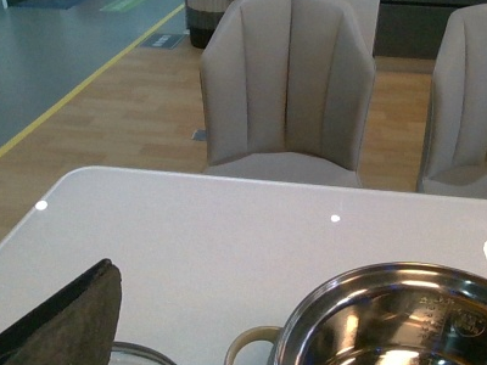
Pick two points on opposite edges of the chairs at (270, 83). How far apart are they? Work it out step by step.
Real size ≈ 46.4 cm
Endpoints: (200, 77), (372, 92)
Size in pixels = √((372 - 200)² + (92 - 77)²) = 173 px
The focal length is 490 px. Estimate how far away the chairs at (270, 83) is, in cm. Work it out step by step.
Depth = focal length × real size / size in pixels = 490 × 46.4 / 173 = 131.4 cm
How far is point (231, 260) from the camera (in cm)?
63.9
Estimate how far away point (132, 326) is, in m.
0.537
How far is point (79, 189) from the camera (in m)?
0.778
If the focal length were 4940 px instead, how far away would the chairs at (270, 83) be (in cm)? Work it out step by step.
Depth = focal length × real size / size in pixels = 4940 × 46.4 / 173 = 1324.9 cm
